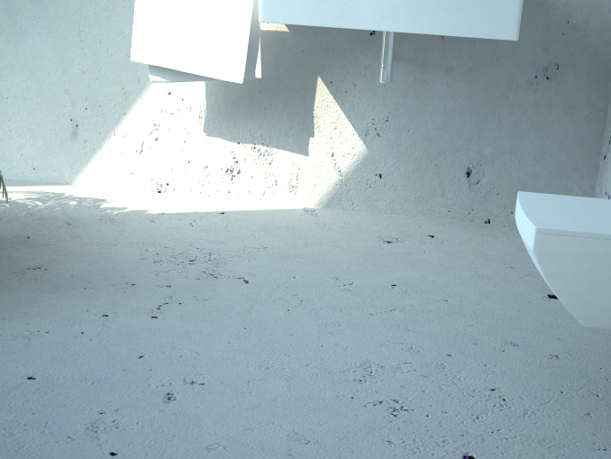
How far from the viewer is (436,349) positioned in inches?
74.7

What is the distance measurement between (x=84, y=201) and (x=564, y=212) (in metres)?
1.87

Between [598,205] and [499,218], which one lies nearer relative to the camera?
[598,205]

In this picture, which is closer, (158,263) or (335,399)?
(335,399)

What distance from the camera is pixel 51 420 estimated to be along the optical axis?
1518mm

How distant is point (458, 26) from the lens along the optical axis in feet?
7.83

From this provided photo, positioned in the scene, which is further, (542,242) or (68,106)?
(68,106)

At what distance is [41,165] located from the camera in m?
3.14

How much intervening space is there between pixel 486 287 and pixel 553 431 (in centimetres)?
78

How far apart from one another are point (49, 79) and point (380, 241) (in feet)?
4.62

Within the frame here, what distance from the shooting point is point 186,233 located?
264 centimetres

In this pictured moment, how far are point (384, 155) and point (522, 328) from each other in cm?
107

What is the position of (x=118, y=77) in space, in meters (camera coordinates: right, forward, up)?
(-0.70, 2.99, 0.57)

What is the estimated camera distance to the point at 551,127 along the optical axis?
9.26ft

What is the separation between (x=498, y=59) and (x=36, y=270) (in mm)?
1681

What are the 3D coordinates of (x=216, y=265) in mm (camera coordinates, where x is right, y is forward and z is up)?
(-260, 2364, -105)

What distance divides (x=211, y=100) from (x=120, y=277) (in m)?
0.97

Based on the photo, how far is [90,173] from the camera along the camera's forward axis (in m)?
3.12

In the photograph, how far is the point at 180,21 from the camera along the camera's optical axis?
2696 mm

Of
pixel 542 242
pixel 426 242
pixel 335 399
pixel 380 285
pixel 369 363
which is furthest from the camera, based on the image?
pixel 426 242

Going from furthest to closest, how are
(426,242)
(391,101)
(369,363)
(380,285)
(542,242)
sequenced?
(391,101) > (426,242) > (380,285) > (369,363) > (542,242)

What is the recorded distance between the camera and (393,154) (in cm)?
293

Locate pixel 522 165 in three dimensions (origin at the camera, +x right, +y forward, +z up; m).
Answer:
(0.79, 2.87, 0.23)
